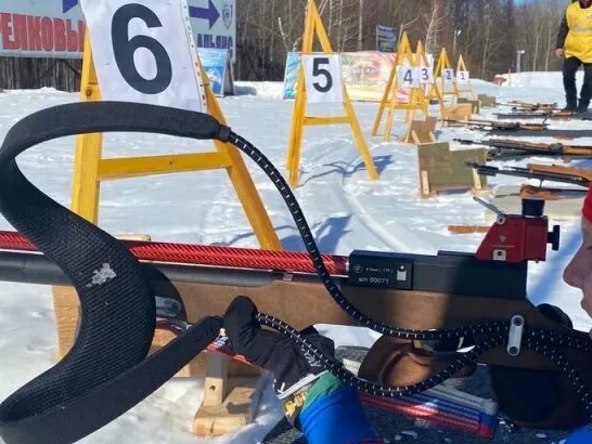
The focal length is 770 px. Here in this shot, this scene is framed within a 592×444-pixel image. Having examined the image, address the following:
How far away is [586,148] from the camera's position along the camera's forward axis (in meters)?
6.96

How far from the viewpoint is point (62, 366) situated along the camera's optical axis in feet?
4.52

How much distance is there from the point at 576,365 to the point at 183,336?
76 cm

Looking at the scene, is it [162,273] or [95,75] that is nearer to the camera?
[162,273]

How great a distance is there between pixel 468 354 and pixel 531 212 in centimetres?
32

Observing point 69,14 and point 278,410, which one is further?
point 69,14

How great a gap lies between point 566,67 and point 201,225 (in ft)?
28.6

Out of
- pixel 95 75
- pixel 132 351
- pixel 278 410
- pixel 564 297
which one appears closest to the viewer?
pixel 132 351

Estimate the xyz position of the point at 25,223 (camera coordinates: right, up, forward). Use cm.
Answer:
(-50, 0, 146)

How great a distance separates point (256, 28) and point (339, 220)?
28343mm

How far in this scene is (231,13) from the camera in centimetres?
2053

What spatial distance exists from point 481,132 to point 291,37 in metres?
21.9

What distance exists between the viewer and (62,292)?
2.30 meters

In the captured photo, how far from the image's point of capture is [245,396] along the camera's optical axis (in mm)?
2137

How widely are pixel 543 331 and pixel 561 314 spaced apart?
12 centimetres

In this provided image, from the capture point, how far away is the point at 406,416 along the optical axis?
191cm

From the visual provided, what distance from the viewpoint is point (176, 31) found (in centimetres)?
274

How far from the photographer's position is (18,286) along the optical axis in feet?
10.6

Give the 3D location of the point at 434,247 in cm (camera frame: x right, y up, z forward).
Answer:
(74, -14, 403)

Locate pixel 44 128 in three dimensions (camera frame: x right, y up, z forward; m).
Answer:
(-0.43, 0.16, 1.34)

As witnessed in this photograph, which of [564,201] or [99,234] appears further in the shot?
[564,201]

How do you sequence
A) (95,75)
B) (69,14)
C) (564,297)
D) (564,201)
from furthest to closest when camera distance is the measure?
1. (69,14)
2. (564,201)
3. (564,297)
4. (95,75)

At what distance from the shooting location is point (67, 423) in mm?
1244
